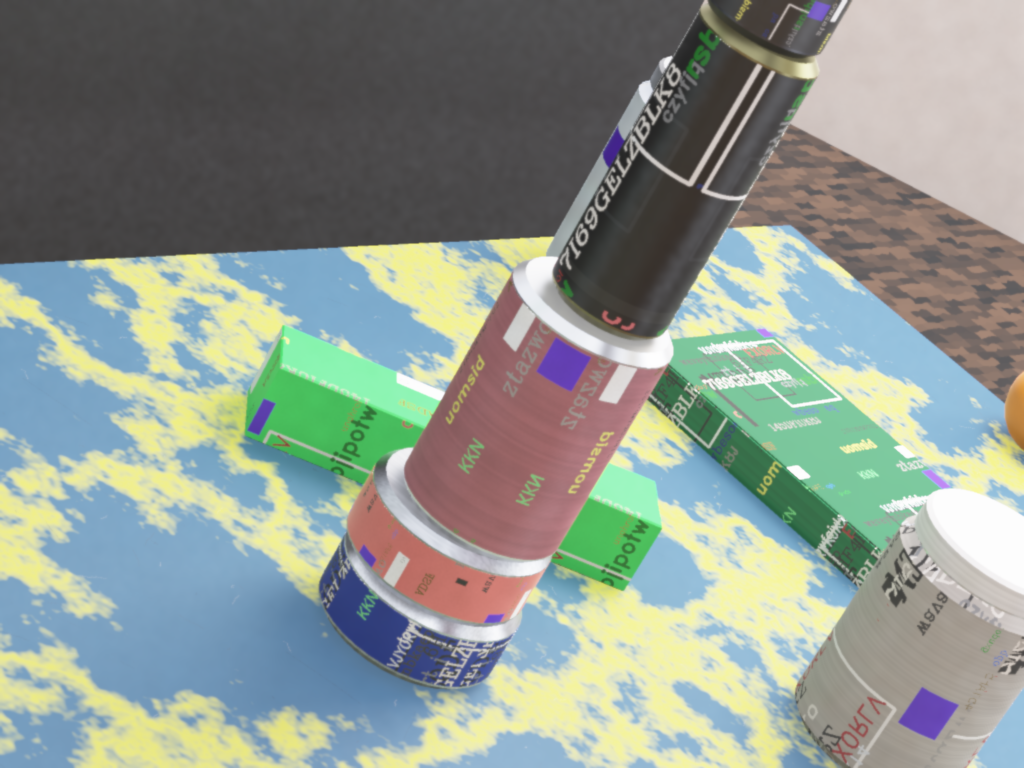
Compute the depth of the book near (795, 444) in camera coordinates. 1.57 meters.
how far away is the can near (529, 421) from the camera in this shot 1.17 meters.
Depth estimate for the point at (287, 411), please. 1.33 meters.
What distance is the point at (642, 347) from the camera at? 1.17 meters.
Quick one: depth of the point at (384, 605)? 1.21 meters.
